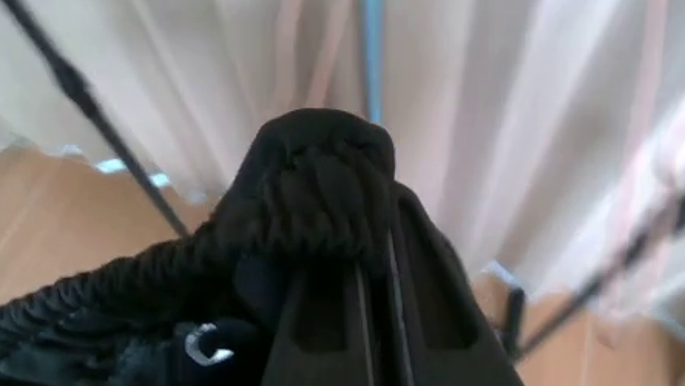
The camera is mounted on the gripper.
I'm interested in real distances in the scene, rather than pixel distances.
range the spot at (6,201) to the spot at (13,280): 0.30 meters
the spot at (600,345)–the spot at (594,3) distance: 0.91 meters
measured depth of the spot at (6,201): 1.59 meters
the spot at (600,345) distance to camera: 1.21 meters
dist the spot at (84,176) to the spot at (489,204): 1.30 meters
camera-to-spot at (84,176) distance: 1.62 meters
